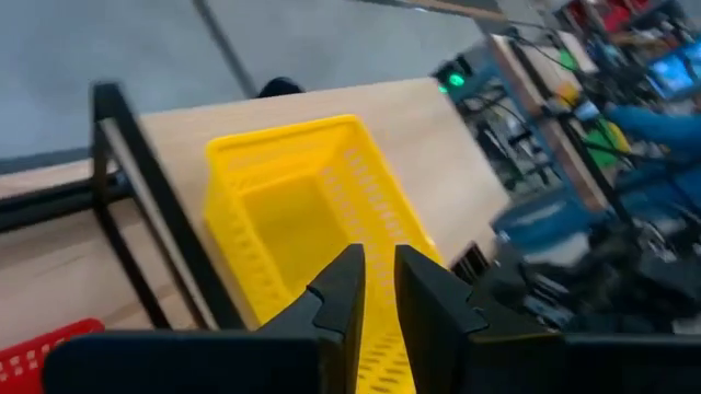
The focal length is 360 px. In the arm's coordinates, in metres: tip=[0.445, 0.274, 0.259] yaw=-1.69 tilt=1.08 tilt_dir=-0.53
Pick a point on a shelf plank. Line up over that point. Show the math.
Shelf plank: at (438, 142)
Going straight down, the gripper lands at: (243, 334)
Offset right in the image ≈ 0.209 m
Offset up in the image ≈ 0.262 m
Image right, in the arm's axes = (cos(yaw), sin(yaw)) = (cos(-1.69), sin(-1.69)) = (-0.119, -0.993)
Image up, in the arm's axes = (-sin(yaw), cos(yaw)) = (0.993, -0.119)
Move = offset right · image right + offset up · image up = 0.209 · (-0.119, -0.993) + 0.262 · (0.993, -0.119) = (0.235, -0.239) m
Goal = tip + move = (0.445, 0.274) + (0.235, -0.239) = (0.680, 0.035) m
Length of the move = √(0.235² + (-0.239)²) = 0.335 m
Lined up already (within 0.02 m)? 0.335 ≥ 0.02, so no
